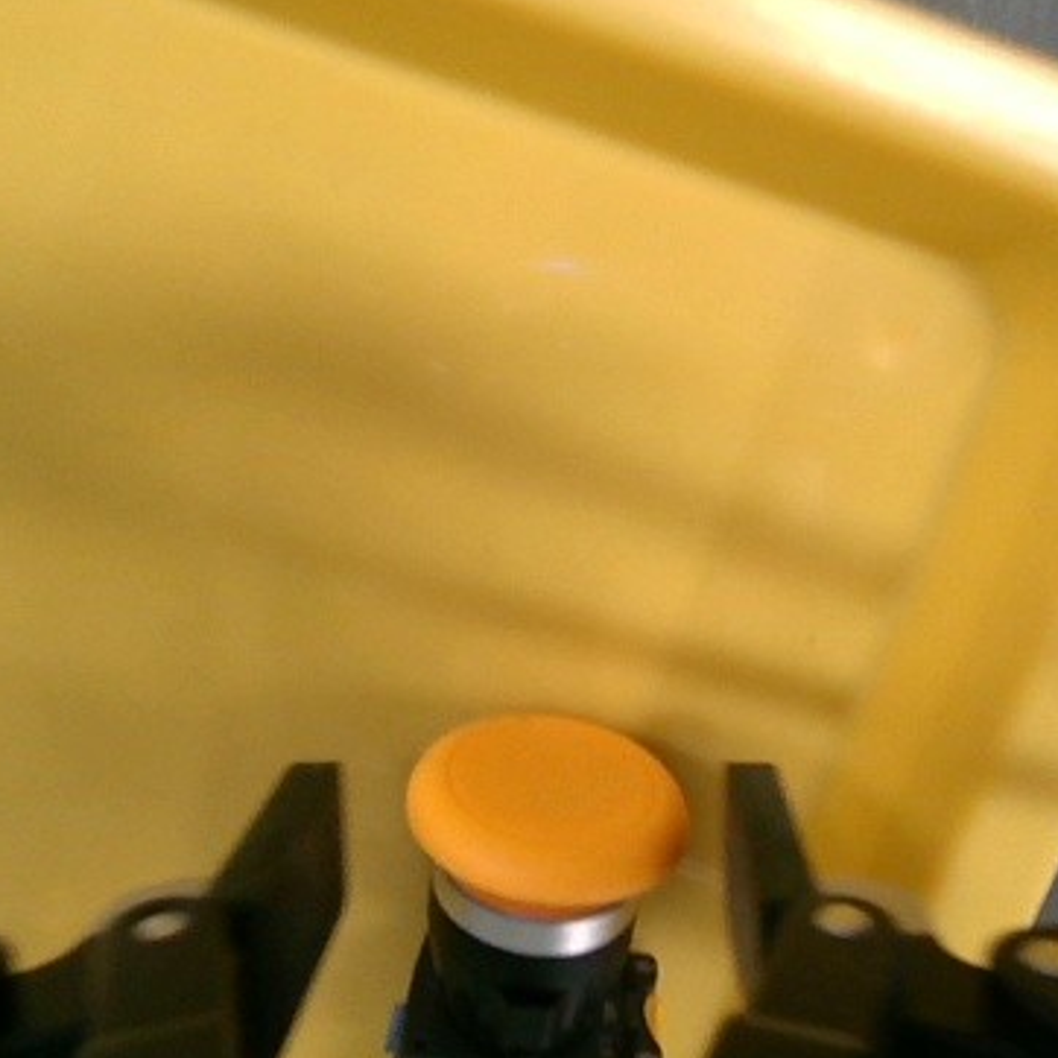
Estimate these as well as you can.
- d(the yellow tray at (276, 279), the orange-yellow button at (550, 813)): 8.4 cm.
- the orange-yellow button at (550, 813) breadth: 3.7 cm.
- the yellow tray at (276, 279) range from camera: 16.2 cm.
